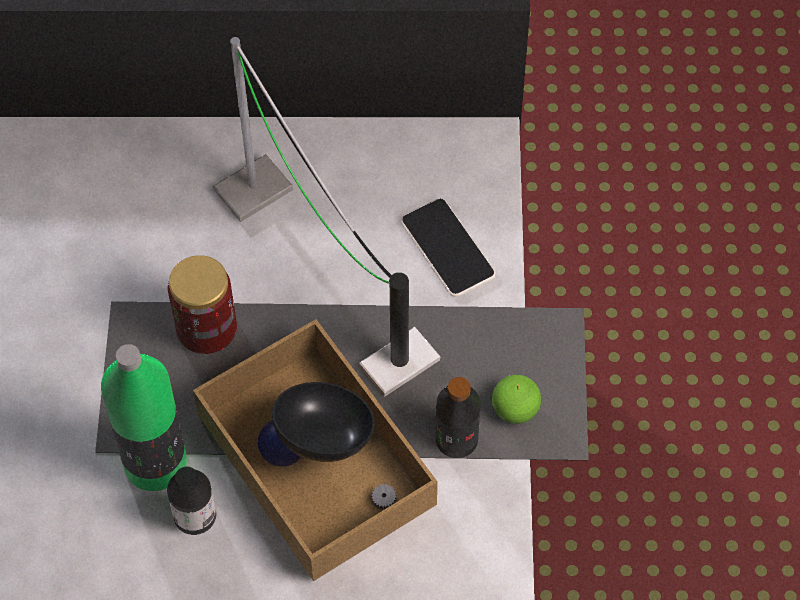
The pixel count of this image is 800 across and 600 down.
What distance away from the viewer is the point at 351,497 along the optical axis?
108.00 inches

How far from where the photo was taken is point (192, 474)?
2.631 metres

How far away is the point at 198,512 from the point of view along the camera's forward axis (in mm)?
2664

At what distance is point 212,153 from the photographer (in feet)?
9.954

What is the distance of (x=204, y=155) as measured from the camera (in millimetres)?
3032

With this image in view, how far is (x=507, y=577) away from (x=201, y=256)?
607mm

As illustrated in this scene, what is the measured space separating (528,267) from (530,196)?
0.164 metres

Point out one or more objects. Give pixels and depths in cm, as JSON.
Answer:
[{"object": "phone", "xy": [448, 247], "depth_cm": 293.9}]

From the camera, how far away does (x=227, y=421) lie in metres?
2.802

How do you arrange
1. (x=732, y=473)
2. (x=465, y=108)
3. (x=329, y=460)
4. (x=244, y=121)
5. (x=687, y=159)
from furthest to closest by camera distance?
(x=687, y=159) → (x=732, y=473) → (x=465, y=108) → (x=244, y=121) → (x=329, y=460)

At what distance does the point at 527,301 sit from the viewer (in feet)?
12.622

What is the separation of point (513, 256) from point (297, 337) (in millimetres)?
360

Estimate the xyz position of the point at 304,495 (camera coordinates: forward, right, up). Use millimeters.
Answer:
(2745, -131, -267)

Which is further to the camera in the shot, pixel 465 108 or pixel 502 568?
pixel 465 108

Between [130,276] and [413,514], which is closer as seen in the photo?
[413,514]

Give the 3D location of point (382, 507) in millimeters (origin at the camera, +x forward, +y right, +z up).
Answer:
(2724, -24, -281)

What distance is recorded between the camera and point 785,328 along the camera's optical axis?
3815 mm

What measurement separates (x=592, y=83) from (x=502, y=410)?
148.9cm
